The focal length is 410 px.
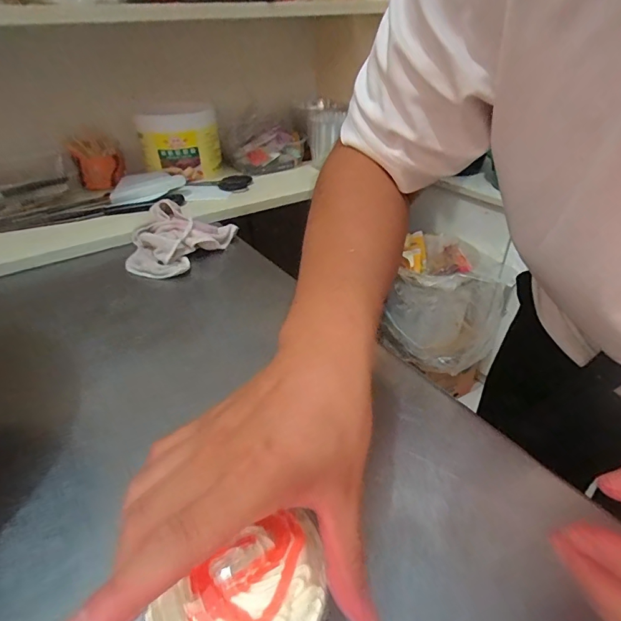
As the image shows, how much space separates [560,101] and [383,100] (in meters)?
0.11

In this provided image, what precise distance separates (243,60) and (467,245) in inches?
29.68

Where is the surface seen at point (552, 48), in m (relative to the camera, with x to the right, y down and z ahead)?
(0.117, -0.127, 0.198)

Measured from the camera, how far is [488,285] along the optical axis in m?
1.15

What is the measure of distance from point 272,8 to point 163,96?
0.797ft

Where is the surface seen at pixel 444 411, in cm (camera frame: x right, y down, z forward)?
(10.6, 8.0, 32.2)

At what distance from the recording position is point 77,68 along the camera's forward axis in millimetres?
554

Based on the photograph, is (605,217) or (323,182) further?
(323,182)

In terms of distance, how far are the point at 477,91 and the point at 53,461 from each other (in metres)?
0.38

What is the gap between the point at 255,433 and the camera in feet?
0.57

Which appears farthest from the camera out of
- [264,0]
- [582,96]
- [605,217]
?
[264,0]

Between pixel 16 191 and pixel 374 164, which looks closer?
pixel 374 164

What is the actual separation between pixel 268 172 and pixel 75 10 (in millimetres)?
377

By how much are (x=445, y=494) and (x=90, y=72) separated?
2.246 feet

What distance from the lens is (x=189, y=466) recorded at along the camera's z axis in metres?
0.18

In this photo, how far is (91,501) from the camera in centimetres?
27.4

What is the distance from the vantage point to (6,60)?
1.626 ft

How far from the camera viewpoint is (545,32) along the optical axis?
19.4 centimetres

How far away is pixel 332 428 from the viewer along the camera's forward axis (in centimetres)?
18.2

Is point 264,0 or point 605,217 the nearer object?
point 605,217

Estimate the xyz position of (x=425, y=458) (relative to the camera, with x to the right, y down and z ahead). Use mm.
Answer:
(81, 105, 288)

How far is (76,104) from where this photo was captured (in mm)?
643

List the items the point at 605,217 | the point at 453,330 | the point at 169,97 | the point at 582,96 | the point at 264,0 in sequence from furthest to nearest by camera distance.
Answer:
the point at 453,330 → the point at 169,97 → the point at 264,0 → the point at 605,217 → the point at 582,96
